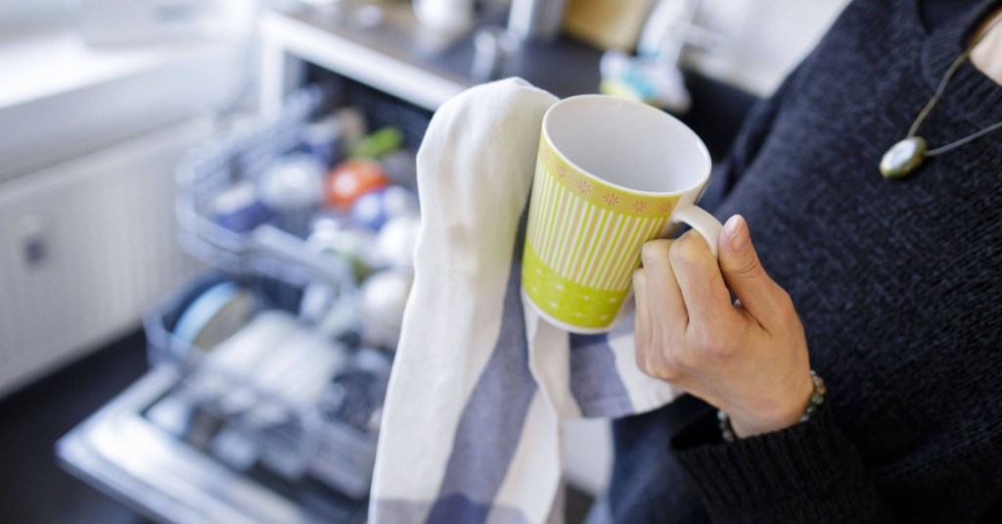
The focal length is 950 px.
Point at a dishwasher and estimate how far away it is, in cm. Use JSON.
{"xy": [273, 321], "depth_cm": 106.7}
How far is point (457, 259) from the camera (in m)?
0.538
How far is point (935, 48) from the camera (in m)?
0.628
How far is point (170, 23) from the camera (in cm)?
122.0
